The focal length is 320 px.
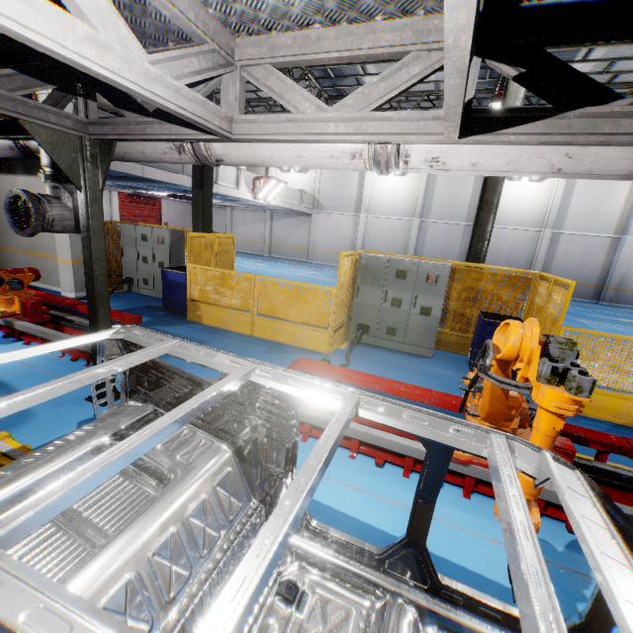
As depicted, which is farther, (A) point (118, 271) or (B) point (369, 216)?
(B) point (369, 216)

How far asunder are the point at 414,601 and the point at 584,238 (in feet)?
80.0

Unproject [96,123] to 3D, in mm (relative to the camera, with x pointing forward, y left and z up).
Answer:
(3605, 2507, 2203)

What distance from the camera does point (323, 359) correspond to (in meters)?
5.34

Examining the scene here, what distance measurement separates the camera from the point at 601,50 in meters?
10.3

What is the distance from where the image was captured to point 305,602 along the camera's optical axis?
2.04 meters

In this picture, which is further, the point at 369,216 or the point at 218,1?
the point at 369,216

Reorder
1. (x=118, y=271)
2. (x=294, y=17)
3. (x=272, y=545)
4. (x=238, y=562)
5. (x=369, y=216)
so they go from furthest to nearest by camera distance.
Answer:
(x=369, y=216), (x=118, y=271), (x=294, y=17), (x=238, y=562), (x=272, y=545)

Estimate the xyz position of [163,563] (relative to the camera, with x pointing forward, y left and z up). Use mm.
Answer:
(1691, 817, -1319)

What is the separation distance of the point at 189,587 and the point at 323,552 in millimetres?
894

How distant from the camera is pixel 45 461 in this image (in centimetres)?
190

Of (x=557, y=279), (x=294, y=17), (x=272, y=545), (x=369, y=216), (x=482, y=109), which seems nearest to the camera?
(x=272, y=545)

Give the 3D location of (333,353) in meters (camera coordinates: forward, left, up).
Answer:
(7.14, -0.39, -0.84)

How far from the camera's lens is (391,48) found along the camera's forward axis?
94.6 inches

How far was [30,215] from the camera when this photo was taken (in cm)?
404

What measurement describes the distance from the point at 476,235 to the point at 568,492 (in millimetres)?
8047

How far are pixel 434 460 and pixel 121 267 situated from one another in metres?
11.8

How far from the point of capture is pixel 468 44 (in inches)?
48.4

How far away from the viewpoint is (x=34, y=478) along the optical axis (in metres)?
1.81

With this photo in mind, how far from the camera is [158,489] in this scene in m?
2.05

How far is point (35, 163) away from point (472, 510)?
12.8m

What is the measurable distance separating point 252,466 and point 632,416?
6.48 m

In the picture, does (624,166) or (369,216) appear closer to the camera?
(624,166)
